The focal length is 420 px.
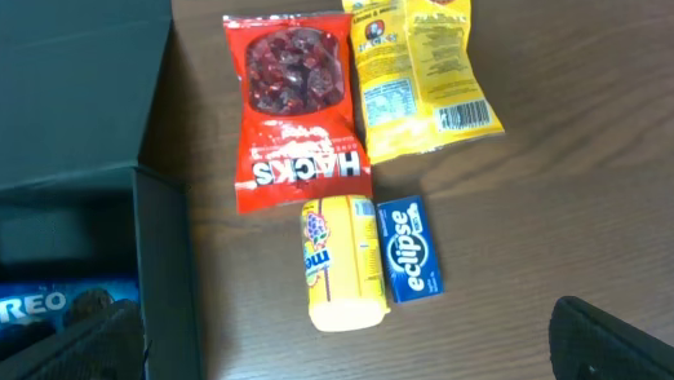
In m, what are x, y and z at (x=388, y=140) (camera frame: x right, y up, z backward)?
(0.041, 0.041, -0.339)

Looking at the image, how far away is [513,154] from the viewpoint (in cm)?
35.2

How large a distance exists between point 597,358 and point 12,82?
456 mm

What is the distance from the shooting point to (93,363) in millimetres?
79

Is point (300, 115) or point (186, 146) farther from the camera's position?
point (186, 146)

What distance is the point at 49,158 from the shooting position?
0.30 m

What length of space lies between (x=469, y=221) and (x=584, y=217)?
0.307 feet

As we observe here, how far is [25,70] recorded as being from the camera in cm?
37.2

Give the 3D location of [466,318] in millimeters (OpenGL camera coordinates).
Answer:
(103, -102, -334)

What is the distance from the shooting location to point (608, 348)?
0.246ft

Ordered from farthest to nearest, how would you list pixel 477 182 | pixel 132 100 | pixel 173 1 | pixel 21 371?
pixel 173 1
pixel 477 182
pixel 132 100
pixel 21 371

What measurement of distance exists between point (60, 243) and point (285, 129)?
22.1 cm

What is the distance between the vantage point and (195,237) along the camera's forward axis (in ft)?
1.18

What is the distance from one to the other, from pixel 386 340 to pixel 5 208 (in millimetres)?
320

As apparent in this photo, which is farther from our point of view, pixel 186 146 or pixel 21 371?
pixel 186 146

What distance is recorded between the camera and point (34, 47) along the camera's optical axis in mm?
395

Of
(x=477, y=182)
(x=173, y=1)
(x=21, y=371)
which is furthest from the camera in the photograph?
(x=173, y=1)

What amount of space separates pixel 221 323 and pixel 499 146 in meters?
0.28

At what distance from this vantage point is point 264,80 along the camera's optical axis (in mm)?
341

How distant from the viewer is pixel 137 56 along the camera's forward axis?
35.9 centimetres

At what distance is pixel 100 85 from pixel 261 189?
15.6 cm

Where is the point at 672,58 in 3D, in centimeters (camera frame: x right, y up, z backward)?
(29.3, 11.5, -35.7)
